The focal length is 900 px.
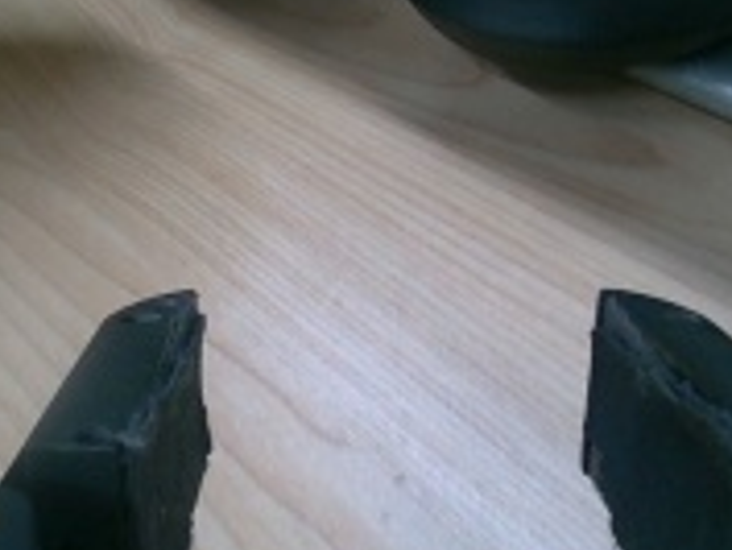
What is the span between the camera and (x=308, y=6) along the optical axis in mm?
266

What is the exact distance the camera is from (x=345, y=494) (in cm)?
17.0

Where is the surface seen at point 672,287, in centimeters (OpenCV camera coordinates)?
(6.1, 0.3, 18.3)

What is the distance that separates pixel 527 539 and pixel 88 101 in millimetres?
179

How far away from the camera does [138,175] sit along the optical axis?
0.24m

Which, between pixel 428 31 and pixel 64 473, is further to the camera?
pixel 428 31

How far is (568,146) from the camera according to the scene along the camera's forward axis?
211 mm

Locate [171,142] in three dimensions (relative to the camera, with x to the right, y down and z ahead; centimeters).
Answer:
(-5.3, -3.6, 24.2)

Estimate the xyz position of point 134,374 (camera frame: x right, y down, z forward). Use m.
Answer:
(-0.021, 0.009, 0.082)

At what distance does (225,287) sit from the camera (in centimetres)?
20.8

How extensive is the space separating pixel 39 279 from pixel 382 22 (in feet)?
0.38

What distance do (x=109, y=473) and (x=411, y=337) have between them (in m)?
0.12

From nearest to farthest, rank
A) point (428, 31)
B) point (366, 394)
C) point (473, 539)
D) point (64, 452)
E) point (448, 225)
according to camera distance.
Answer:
point (64, 452) < point (473, 539) < point (366, 394) < point (448, 225) < point (428, 31)

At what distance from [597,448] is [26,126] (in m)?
0.21

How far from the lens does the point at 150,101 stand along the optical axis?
25.5 cm

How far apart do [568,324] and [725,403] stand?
0.11m

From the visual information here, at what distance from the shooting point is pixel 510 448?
16.9 cm

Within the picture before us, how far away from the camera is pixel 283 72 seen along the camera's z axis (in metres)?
0.25

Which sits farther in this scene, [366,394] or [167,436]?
[366,394]

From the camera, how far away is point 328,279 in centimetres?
20.2

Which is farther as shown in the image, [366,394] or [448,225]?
[448,225]

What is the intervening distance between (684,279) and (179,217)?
119mm

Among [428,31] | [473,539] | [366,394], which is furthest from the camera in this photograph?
[428,31]
